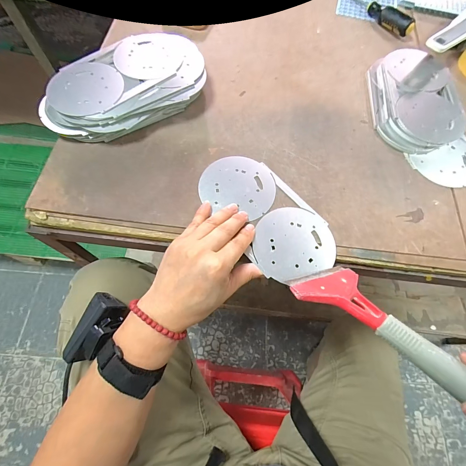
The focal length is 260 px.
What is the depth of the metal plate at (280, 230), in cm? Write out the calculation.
Opposite edges: (213, 161), (319, 273)
Actual size: about 18.5 cm
Apparent size = sqrt((319 - 213)^2 + (273 - 161)^2) = 154 px
Depth = focal length * actual size / apparent size = 260 * 18.5 / 154 = 31.2 cm
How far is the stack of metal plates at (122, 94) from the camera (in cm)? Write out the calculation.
Opposite edges: (40, 119), (202, 54)
Actual size: about 24.2 cm
Apparent size = sqrt((202 - 40)^2 + (119 - 54)^2) = 175 px
Depth = focal length * actual size / apparent size = 260 * 24.2 / 175 = 36.0 cm
